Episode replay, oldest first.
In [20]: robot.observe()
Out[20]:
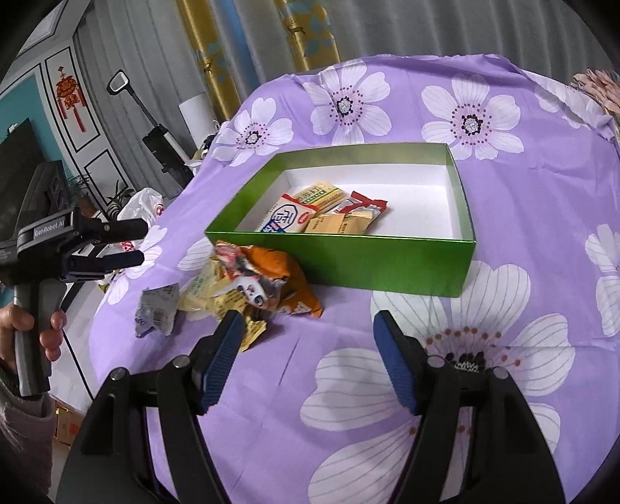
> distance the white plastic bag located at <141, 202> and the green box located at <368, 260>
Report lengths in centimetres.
84.5
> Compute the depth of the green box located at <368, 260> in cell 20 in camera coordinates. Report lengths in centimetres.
19.1
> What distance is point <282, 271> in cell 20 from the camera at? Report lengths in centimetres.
16.8
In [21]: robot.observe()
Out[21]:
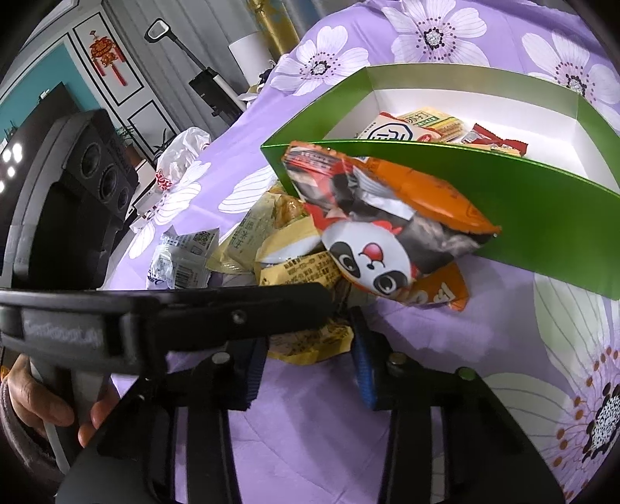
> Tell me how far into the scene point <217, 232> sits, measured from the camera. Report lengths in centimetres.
19.7
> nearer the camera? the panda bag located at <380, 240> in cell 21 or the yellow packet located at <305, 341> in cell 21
panda bag
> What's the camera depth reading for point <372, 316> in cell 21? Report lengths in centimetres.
12.2
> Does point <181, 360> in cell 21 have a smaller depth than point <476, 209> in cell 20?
yep
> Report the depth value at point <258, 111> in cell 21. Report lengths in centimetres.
43.0
